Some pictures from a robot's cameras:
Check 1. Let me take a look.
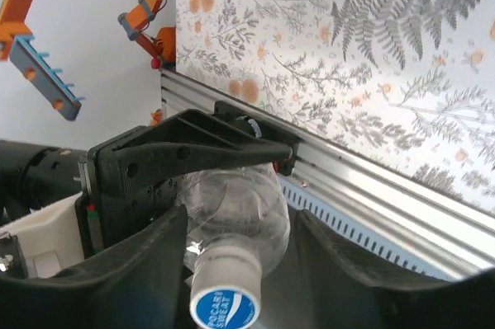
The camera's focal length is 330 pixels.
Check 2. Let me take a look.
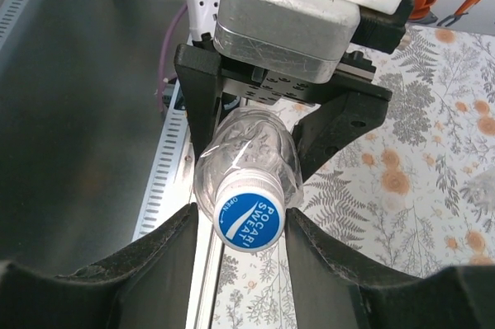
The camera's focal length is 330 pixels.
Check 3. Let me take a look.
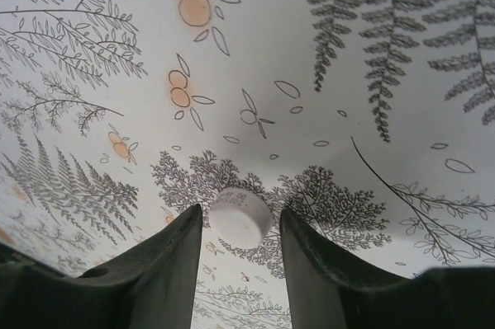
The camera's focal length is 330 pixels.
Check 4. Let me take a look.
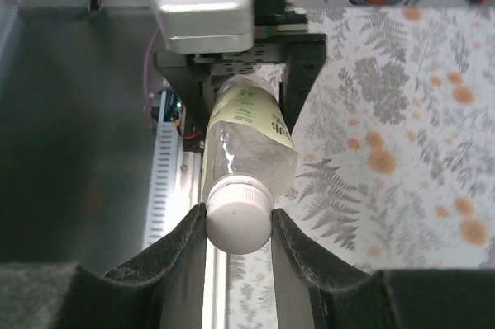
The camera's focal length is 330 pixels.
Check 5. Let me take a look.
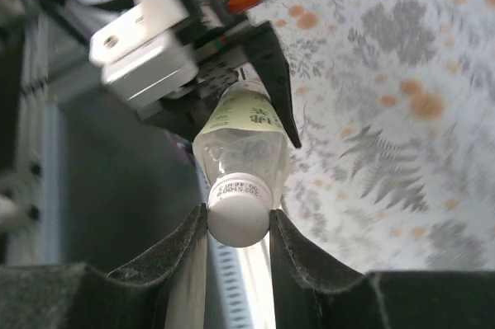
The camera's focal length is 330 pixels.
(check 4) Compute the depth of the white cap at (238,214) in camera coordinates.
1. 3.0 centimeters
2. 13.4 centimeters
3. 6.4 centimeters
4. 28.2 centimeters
2

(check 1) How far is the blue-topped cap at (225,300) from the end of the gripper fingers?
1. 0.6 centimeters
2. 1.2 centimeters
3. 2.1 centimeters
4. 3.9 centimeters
4

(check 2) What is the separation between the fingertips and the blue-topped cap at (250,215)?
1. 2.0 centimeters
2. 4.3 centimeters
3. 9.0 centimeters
1

